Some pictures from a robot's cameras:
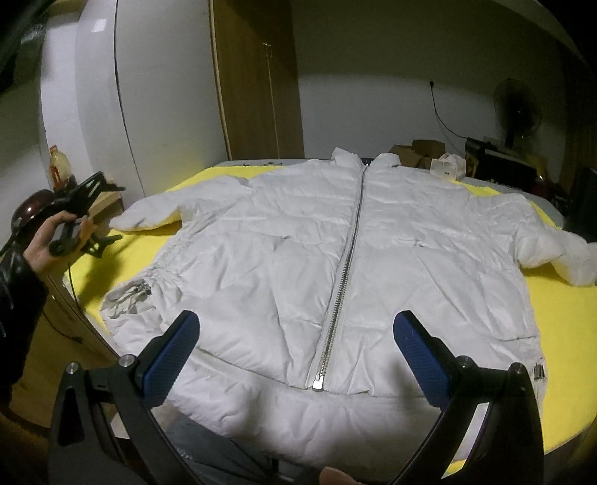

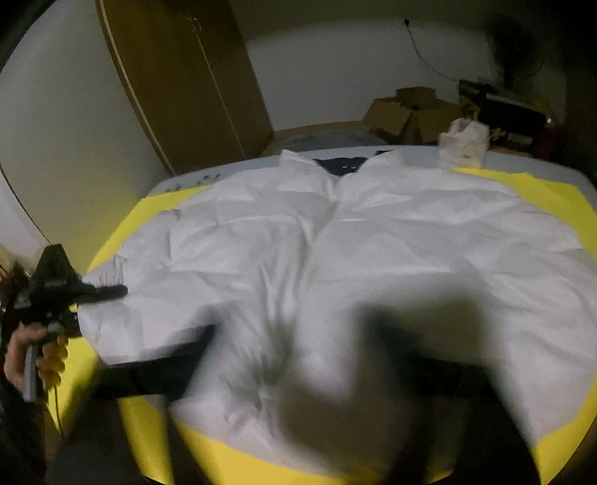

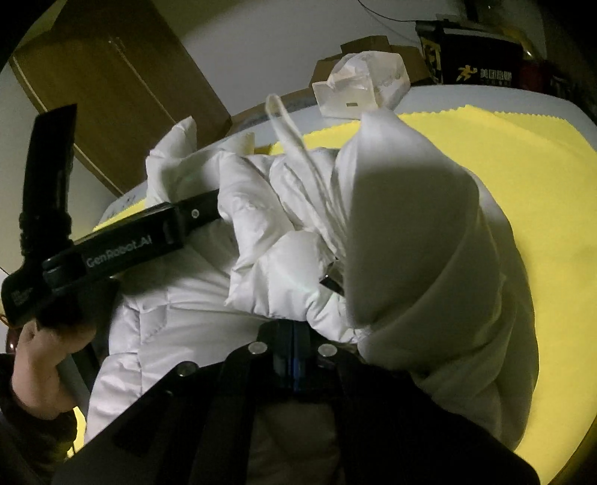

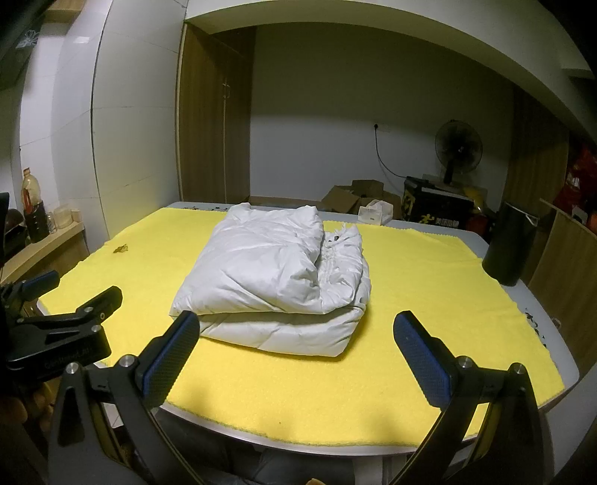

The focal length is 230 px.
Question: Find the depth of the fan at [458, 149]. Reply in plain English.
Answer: Roughly 1.298 m.

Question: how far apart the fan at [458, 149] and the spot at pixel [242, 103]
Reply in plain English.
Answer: Looks like 1.793 m.

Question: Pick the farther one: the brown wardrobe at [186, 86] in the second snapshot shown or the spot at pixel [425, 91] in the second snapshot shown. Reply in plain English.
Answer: The more distant is the spot at pixel [425, 91] in the second snapshot shown.

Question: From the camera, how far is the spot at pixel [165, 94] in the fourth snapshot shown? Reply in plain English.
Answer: Close to 0.759 m.

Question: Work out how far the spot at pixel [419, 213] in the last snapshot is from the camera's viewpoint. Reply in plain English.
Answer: The spot at pixel [419, 213] in the last snapshot sits about 1.489 m away.

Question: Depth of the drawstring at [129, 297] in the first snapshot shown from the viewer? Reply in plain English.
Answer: Around 0.220 m.

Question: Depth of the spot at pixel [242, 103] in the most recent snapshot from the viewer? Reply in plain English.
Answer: It's roughly 1.617 m from the lens.

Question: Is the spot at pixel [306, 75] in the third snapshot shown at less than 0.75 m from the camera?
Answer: no

